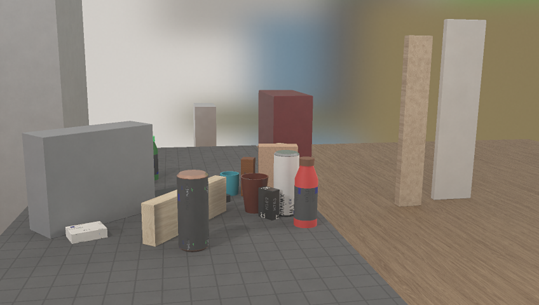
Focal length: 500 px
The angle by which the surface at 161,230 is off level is 90°.
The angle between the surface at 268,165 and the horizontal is 90°.
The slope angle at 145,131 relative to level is 90°.
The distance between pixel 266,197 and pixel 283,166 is 7.2 cm.
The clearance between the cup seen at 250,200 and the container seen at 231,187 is 9.7 cm.
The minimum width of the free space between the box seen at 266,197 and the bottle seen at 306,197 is 3.9 cm.
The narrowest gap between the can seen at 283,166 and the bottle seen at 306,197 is 2.8 cm.
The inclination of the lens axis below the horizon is 11°.
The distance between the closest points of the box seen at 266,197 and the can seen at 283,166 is 0.7 cm.
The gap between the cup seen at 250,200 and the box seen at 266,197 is 0.5 cm.
